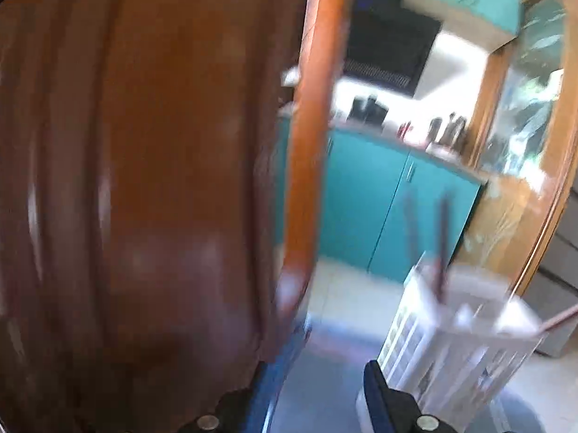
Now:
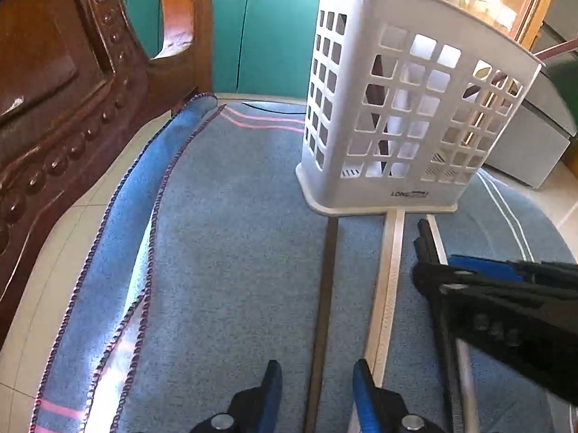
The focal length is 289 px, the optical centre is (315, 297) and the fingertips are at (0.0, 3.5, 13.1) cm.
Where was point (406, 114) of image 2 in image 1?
[438, 395]
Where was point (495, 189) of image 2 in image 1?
[499, 408]
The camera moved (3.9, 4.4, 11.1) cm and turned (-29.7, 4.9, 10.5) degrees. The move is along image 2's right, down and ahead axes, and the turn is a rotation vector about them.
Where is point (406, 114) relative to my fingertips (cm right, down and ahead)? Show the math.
Match in image 1: (438, 395)
Lens distortion: too large to triangulate
Depth by eye ≈ 13.0 cm
Right of the camera ≈ 5.0 cm
Down from the camera ≈ -10.1 cm
From the fingertips = (right, down, depth) − fingertips = (5.0, -10.1, 13.0) − (0.0, 3.5, 13.1) = (5.0, -13.6, -0.1) cm
Between the fingers? no
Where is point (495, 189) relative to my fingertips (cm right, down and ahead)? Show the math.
Match in image 1: (499, 408)
Lens distortion: too large to triangulate
Depth by eye ≈ 24.4 cm
Right of the camera ≈ 18.8 cm
Down from the camera ≈ -11.3 cm
From the fingertips = (right, down, depth) − fingertips = (18.8, -11.3, 24.4) − (0.0, 3.5, 13.1) = (18.8, -14.8, 11.3) cm
Between the fingers? no
